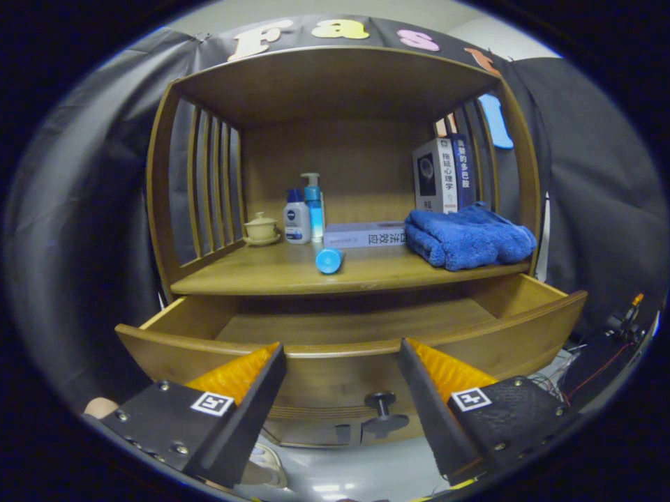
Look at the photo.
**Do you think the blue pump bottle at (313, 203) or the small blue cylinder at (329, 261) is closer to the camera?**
small blue cylinder

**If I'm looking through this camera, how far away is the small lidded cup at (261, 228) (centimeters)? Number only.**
50.5

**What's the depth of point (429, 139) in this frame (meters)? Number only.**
0.540

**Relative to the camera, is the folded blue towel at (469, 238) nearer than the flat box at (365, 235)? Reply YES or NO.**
YES

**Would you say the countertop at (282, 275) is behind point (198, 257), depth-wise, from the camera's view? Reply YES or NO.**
NO

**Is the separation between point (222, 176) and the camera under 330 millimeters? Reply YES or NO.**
NO

